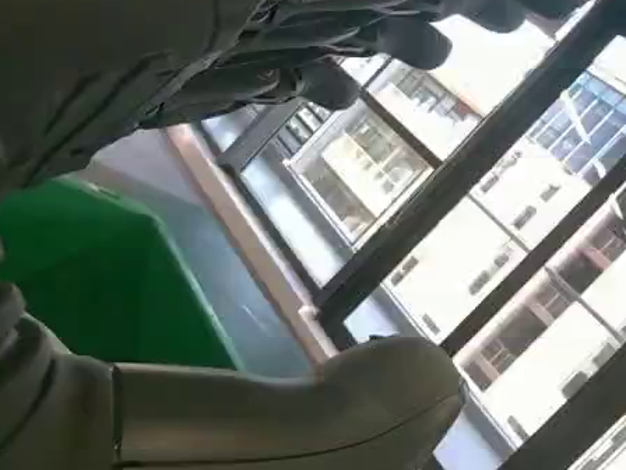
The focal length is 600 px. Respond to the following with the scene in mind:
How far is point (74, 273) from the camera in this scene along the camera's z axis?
0.59 m

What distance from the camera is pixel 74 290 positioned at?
1.911 feet

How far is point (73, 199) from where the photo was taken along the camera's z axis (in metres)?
0.55

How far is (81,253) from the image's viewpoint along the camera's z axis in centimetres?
58.8

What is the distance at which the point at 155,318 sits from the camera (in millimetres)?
550
